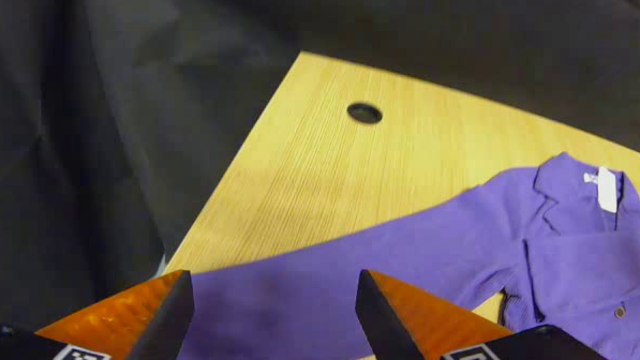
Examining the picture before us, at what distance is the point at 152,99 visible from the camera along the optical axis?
66.4cm

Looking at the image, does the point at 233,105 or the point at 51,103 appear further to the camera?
the point at 233,105

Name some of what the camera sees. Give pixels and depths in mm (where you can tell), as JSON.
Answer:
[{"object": "table", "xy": [333, 167], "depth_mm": 441}, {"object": "sleeve", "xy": [333, 285], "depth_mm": 320}, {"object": "booth wall", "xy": [32, 61], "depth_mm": 381}, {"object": "white tag", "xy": [608, 189]}, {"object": "shirt", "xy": [595, 264]}]

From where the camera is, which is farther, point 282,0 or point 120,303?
point 282,0

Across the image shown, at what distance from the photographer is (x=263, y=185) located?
39.9cm

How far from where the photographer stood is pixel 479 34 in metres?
0.49

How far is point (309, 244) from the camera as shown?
35.4 centimetres

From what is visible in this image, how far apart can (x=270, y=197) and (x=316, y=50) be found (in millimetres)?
385

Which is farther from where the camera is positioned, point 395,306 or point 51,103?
point 51,103

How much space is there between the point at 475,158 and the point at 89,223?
30.44 inches

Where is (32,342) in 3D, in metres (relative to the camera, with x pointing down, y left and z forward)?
(0.060, 0.079, 0.063)

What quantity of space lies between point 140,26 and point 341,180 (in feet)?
1.72

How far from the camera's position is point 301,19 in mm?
558

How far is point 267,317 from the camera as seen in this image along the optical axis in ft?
0.94

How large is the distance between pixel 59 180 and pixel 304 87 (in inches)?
19.53

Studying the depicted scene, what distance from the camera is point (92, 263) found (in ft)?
2.11

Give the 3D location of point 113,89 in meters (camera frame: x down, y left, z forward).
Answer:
(-0.209, 0.435, 0.605)

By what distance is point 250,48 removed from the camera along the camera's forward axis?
2.102ft
